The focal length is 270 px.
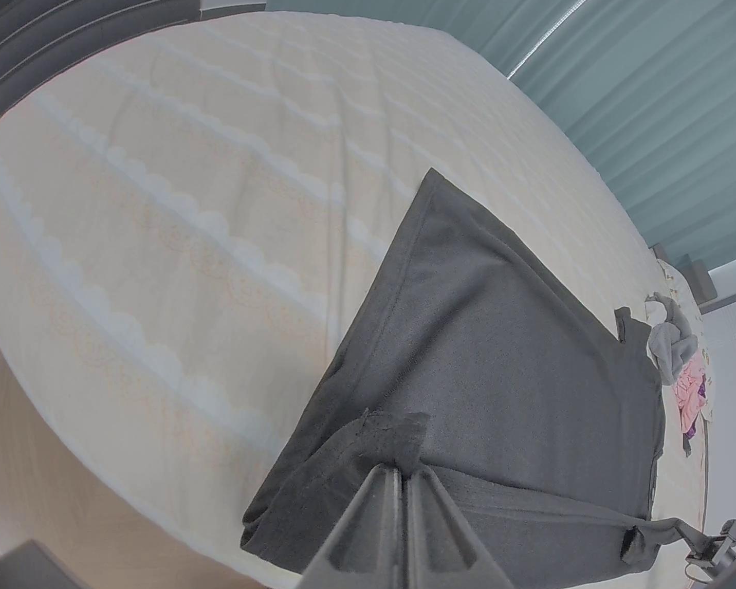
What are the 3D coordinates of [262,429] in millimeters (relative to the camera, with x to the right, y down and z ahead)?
(-56, 68, 124)

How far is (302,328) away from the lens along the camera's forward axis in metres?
0.154

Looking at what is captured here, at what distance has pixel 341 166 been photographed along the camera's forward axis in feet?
0.720

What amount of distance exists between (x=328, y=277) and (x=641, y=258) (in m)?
1.134

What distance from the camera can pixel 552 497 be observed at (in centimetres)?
15.2

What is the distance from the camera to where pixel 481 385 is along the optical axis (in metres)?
0.180

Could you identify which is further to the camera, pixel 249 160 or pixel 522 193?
pixel 522 193

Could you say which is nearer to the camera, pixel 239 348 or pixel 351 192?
pixel 239 348

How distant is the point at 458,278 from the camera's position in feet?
0.700

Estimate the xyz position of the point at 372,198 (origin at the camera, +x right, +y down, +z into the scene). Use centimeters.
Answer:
(0.3, -7.9, 21.8)

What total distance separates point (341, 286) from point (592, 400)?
1.023 ft

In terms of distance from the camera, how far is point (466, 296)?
0.690 feet

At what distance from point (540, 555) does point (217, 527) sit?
0.798 feet

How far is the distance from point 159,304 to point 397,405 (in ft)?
0.481

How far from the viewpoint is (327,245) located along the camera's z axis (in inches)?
7.24

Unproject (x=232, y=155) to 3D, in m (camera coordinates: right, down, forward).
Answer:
(-0.104, -0.107, 0.186)

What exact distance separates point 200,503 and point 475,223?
0.292 metres

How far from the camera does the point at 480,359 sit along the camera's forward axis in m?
0.190

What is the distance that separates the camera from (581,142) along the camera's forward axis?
1068 mm

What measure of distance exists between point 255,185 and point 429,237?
14.0cm

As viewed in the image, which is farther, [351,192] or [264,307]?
[351,192]

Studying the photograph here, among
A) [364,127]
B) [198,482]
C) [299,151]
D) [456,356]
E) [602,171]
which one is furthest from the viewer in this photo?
[602,171]

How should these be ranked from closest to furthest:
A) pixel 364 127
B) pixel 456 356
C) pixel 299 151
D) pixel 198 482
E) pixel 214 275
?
pixel 198 482, pixel 214 275, pixel 456 356, pixel 299 151, pixel 364 127
